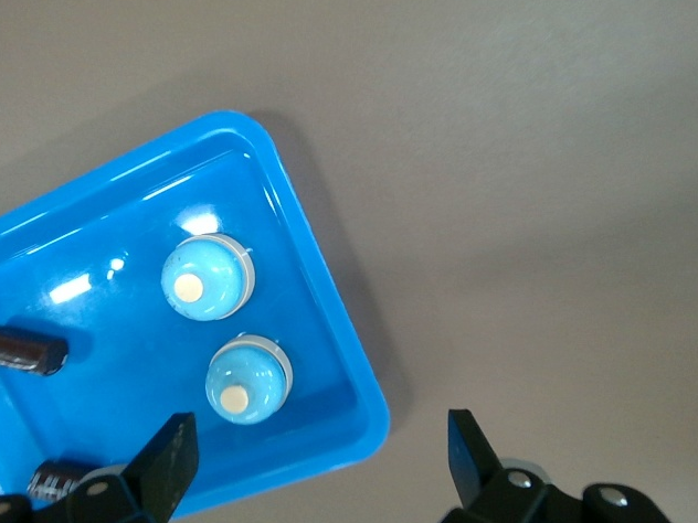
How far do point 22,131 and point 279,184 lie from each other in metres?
0.219

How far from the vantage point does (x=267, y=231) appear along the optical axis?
12.53 inches

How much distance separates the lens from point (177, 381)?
1.140 feet

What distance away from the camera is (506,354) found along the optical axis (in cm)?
31.7

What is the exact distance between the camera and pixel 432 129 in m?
0.295

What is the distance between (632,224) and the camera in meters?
0.291

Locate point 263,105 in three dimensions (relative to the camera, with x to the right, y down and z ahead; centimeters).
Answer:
(-6.1, -11.2, 30.5)

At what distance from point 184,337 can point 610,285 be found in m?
0.321

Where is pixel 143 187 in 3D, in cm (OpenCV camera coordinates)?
(-15.1, -5.5, 31.3)

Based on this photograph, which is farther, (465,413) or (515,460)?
(515,460)

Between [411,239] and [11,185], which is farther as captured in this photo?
[11,185]

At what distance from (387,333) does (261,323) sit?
97 mm

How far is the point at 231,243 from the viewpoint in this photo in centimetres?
31.1

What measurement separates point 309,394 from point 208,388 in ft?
0.255

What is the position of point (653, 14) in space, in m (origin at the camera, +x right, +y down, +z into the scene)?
(0.193, -0.156, 0.269)

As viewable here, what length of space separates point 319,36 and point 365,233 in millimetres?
139

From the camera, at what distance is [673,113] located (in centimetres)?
27.7

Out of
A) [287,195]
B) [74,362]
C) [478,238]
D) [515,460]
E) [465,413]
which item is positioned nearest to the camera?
[465,413]

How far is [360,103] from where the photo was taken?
0.297 meters

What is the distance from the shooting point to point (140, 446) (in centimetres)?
36.1

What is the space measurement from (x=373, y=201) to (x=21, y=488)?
0.388 metres

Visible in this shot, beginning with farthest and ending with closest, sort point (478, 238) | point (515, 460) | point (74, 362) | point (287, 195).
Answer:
point (74, 362) → point (515, 460) → point (478, 238) → point (287, 195)

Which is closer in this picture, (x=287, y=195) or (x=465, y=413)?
(x=465, y=413)
